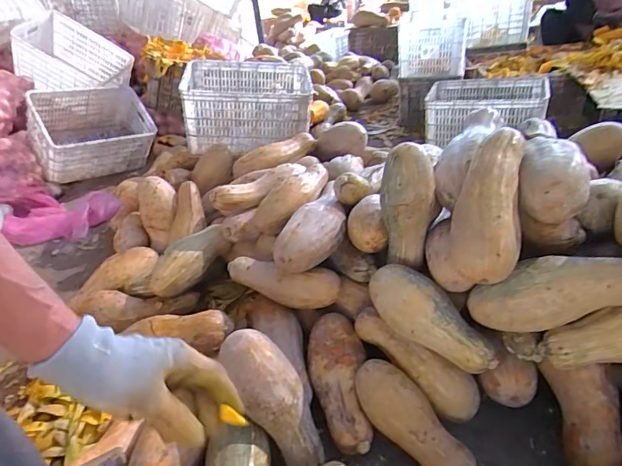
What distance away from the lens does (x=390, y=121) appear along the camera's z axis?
8.395ft

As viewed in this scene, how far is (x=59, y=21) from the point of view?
222.6 cm

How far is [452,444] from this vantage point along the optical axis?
0.808 metres

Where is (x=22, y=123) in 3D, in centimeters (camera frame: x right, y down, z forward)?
(-145.9, -55.1, 216.9)

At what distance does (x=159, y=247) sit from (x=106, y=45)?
1.388 meters

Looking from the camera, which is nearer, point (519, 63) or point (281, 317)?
point (281, 317)

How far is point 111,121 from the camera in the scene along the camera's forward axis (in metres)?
2.212

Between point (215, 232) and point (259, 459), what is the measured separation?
0.690 metres

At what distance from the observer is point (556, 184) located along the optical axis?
2.542 ft

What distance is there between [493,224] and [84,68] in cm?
236.8

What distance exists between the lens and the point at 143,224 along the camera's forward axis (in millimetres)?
1523

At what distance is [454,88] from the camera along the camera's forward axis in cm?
219.8

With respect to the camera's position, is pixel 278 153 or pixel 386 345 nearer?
pixel 386 345

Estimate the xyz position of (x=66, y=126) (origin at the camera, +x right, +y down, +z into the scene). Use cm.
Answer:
(-123.5, -53.6, 216.2)

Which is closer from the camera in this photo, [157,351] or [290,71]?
[157,351]

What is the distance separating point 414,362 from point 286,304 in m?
0.359

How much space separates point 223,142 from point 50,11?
1283 mm

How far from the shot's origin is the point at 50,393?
3.528 feet

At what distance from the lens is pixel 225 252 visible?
4.492ft

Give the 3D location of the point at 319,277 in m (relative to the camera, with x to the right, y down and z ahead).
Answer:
(0.022, 0.113, 1.083)

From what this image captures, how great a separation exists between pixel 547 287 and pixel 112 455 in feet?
2.610

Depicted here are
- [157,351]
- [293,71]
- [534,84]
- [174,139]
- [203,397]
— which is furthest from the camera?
[174,139]

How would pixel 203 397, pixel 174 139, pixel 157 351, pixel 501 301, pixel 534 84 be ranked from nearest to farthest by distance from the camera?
pixel 157 351, pixel 203 397, pixel 501 301, pixel 534 84, pixel 174 139
